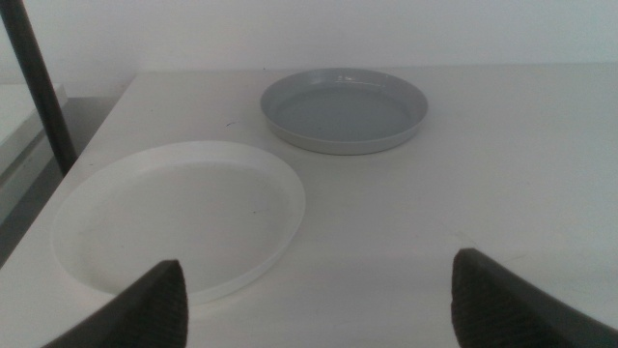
Please estimate the fingertips' distance from the dark rod.
A) 392 mm
B) 748 mm
A)

